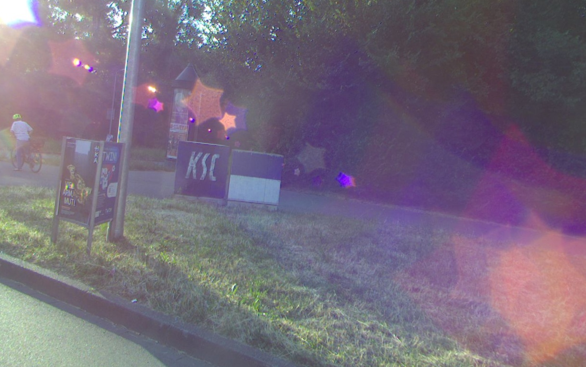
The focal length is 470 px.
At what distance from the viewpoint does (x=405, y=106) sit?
15.4 m

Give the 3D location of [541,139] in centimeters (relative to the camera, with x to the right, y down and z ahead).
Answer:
(714, -125, 1407)

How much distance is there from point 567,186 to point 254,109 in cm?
1224

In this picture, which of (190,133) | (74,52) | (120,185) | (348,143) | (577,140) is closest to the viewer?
(120,185)

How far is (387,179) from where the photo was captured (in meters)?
16.2

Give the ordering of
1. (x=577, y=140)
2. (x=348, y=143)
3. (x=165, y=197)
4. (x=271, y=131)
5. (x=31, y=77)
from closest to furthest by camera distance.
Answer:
(x=165, y=197)
(x=577, y=140)
(x=348, y=143)
(x=271, y=131)
(x=31, y=77)

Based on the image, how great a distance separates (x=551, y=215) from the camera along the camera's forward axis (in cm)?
1431

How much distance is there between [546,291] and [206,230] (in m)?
4.50

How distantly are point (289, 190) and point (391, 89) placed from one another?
16.3 feet

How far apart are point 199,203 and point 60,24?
124 ft

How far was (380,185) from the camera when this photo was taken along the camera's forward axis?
16.4 meters

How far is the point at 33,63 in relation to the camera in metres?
38.7

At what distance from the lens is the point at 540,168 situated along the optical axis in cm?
1421

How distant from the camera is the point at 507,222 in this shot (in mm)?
14909

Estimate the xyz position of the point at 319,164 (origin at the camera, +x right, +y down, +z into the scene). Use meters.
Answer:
(0.95, -0.68, 17.36)

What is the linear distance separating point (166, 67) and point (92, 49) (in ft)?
30.9

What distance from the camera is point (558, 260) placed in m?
8.27

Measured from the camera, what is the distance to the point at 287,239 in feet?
22.7

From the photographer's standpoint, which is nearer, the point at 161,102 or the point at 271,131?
the point at 271,131

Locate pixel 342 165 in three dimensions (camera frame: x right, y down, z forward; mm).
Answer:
(1710, -605, 16570)

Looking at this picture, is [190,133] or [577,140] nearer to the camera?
[577,140]

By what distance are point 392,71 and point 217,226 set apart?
8.56 meters
